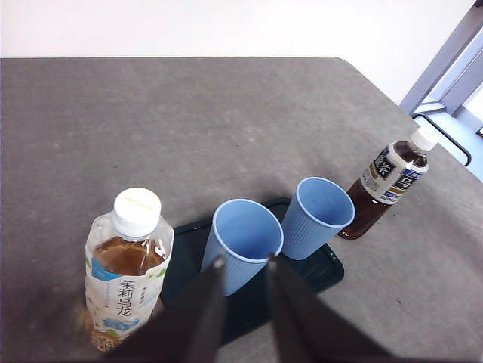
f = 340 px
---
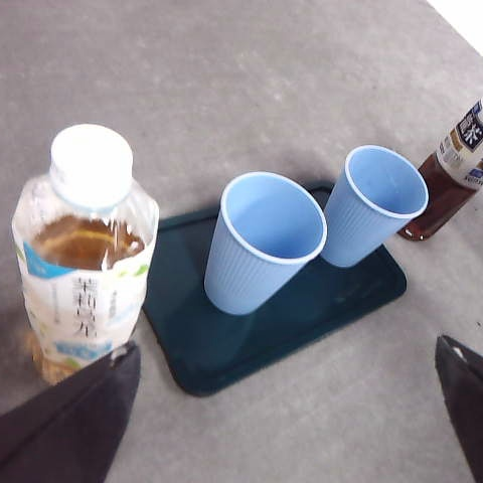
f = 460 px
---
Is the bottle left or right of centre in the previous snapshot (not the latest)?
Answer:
right
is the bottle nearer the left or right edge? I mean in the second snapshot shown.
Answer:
left
